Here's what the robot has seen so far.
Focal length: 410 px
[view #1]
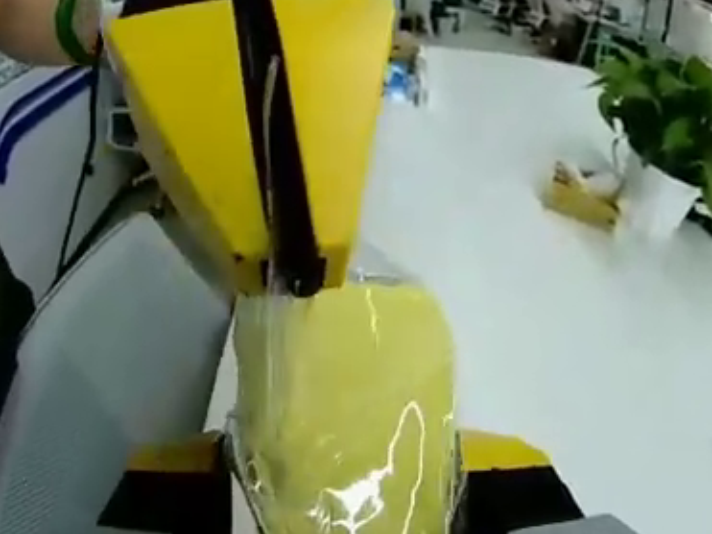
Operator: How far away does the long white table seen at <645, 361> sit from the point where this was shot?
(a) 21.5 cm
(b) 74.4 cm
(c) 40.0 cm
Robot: (c)
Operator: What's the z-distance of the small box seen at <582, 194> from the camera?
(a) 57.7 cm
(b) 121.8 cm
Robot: (a)
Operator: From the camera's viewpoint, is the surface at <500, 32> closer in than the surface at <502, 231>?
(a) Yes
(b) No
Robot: (b)
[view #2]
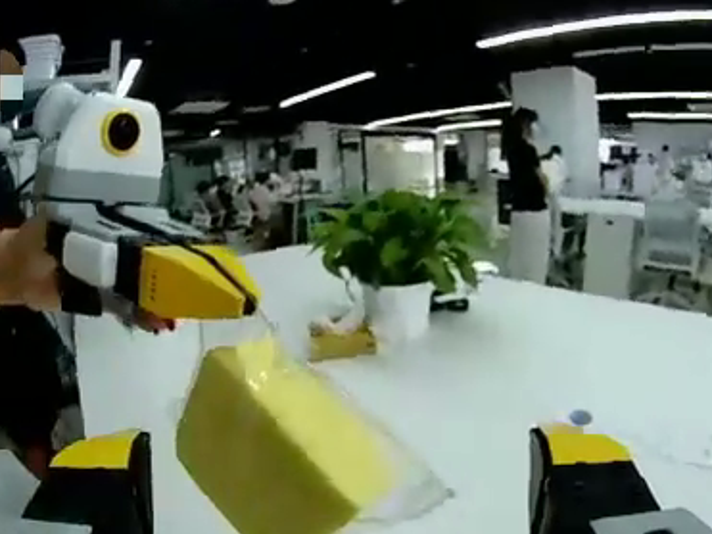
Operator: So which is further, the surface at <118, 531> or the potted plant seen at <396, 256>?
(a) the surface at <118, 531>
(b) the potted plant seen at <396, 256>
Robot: (b)
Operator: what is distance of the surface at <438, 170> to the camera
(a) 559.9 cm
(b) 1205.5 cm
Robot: (a)
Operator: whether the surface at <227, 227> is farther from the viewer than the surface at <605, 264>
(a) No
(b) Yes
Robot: (b)
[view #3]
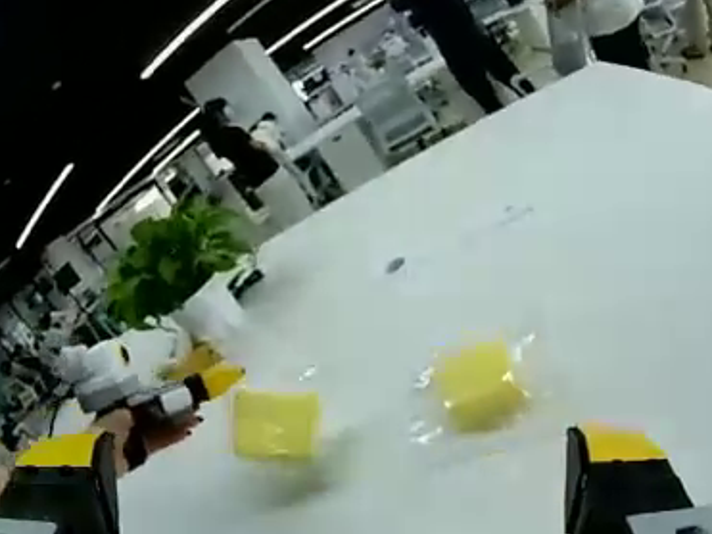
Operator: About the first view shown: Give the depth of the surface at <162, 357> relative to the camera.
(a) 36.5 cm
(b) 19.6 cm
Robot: (a)
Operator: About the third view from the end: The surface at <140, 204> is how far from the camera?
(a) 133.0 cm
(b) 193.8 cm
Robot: (b)
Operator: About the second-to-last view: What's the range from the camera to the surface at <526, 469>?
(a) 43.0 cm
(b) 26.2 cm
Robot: (a)
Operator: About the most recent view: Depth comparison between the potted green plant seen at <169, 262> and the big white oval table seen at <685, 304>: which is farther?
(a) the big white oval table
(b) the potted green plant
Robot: (b)
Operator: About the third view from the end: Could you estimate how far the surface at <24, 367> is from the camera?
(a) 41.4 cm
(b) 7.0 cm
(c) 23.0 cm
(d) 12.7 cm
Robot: (c)
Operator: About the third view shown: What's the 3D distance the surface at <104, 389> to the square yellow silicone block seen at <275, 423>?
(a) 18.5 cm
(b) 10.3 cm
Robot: (a)
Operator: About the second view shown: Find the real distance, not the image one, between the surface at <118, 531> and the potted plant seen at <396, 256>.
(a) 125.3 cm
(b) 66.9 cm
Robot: (b)
